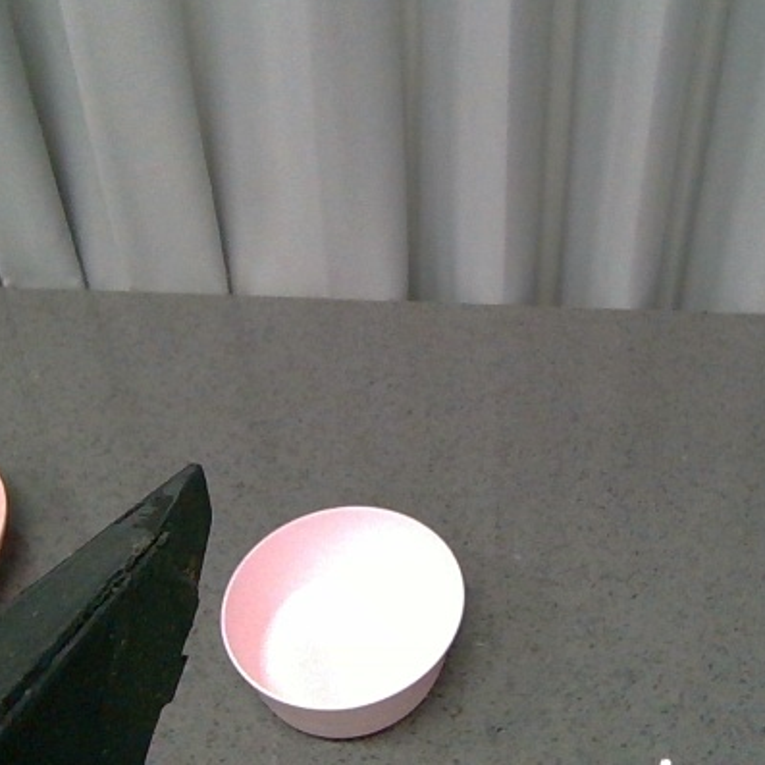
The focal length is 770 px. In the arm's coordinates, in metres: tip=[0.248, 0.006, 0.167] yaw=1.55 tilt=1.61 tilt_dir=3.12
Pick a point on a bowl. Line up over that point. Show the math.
Bowl: pixel (343, 615)
Where the gripper would land: below the picture
Gap right in the picture ≈ -0.074 m
Gap up in the picture ≈ 0.223 m
Picture right, in the arm's axes = (cos(yaw), sin(yaw)) = (cos(1.55), sin(1.55)) = (0.021, 1.000)
Picture up, in the arm's axes = (-sin(yaw), cos(yaw)) = (-1.000, 0.021)
Move = gap right × picture right + gap up × picture up = -0.074 × (0.021, 1.000) + 0.223 × (-1.000, 0.021) = (-0.225, -0.069) m
New position = tip + move = (0.248, 0.006) + (-0.225, -0.069) = (0.023, -0.063) m
Distance to move = √((-0.225)² + (-0.069)²) = 0.235 m
Already lined up (within 0.02 m)? 0.235 ≥ 0.02, so no
